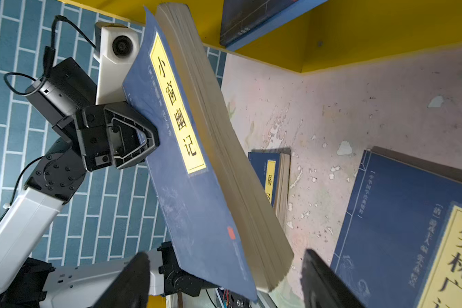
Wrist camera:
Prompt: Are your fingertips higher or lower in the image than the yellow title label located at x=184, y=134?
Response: lower

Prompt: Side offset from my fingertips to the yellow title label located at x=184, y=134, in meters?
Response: left 0.023 meters

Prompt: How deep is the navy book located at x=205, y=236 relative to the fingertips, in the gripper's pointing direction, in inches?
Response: approx. 2.2 inches

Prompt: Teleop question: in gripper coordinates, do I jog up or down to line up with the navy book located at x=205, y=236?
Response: down

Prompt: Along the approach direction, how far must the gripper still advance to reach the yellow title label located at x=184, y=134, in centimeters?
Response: approx. 8.0 centimeters

